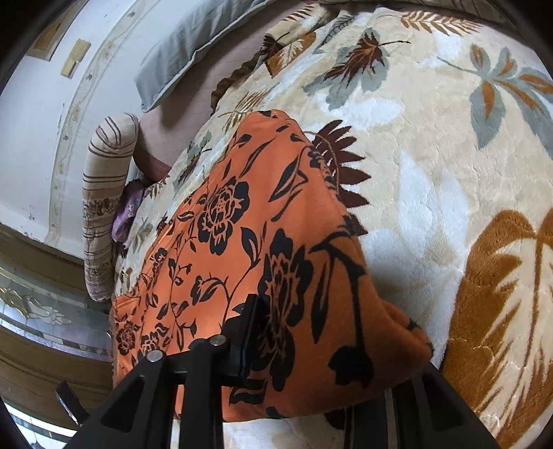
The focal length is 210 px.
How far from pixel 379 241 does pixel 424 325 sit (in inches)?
2.13

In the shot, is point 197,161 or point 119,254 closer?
point 197,161

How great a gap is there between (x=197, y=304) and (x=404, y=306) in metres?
0.16

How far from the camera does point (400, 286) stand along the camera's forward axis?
95 mm

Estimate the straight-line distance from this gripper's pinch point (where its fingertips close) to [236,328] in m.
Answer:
0.04

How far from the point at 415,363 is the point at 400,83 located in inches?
8.22

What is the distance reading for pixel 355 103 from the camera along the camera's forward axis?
0.519 feet

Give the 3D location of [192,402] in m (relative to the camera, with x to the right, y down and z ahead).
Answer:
(-0.027, 0.049, 0.047)

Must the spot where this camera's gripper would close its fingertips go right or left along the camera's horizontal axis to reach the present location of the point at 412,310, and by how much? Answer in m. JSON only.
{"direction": "right", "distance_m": 0.063}

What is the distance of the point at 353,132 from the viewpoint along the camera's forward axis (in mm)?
151

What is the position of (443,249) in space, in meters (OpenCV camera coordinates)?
(0.082, 0.003, 0.083)

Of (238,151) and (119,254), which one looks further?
(119,254)

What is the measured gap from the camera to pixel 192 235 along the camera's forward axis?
220 mm

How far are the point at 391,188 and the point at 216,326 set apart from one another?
0.509 feet

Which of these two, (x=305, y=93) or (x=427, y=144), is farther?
(x=305, y=93)

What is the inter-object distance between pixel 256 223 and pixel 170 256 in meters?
0.17

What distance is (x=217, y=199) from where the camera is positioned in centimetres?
19.9

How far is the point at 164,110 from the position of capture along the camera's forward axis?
1.407 ft

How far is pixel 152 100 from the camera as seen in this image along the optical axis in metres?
0.35

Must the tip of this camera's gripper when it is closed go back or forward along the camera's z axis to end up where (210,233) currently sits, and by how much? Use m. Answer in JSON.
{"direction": "forward", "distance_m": 0.063}

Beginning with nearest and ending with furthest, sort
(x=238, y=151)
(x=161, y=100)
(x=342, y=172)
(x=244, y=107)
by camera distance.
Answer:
(x=342, y=172), (x=238, y=151), (x=244, y=107), (x=161, y=100)

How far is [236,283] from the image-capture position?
145mm

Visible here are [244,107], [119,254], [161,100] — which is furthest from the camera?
[119,254]

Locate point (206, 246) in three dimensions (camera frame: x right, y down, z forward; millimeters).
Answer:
(-70, 4, 192)

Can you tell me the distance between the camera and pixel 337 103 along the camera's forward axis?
0.571 ft

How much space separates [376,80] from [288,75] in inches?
7.36

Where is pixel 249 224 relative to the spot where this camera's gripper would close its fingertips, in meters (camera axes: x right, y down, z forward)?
(-0.023, -0.050, 0.021)
